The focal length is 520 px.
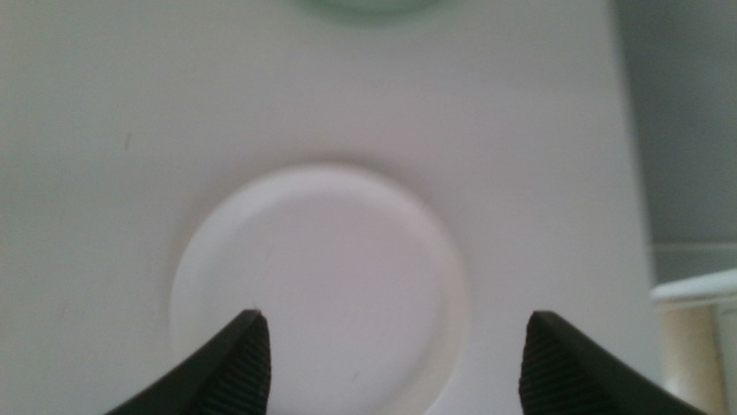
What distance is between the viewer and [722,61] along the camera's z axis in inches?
19.75

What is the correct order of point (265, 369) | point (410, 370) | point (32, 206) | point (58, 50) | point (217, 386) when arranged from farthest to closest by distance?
point (58, 50), point (32, 206), point (410, 370), point (265, 369), point (217, 386)

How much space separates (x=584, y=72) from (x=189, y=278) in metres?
0.329

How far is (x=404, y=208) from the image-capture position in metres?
0.358

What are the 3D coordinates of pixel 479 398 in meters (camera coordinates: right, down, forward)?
(0.076, 0.121, 0.336)

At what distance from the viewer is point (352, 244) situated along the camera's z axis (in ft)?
1.175

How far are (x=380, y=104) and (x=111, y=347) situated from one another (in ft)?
0.819

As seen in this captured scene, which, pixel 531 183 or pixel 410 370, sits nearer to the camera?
pixel 410 370

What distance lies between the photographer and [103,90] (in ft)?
1.273

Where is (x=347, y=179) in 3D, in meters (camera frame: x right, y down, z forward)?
(-0.009, -0.021, 0.360)

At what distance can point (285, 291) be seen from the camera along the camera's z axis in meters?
0.348

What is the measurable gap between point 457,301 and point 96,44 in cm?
33.0

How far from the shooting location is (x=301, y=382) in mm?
333

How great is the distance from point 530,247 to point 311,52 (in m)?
0.219

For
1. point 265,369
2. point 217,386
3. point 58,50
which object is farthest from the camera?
point 58,50

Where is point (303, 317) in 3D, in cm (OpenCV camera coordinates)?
(-3.8, 7.1, 34.4)

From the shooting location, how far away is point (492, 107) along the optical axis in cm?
39.3

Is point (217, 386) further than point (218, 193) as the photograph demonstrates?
No

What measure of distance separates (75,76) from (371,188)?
0.238 meters

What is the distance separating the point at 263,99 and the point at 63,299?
193 millimetres

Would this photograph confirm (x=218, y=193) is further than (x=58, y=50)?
No

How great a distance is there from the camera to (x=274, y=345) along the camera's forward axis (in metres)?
0.338

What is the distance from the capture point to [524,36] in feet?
1.352
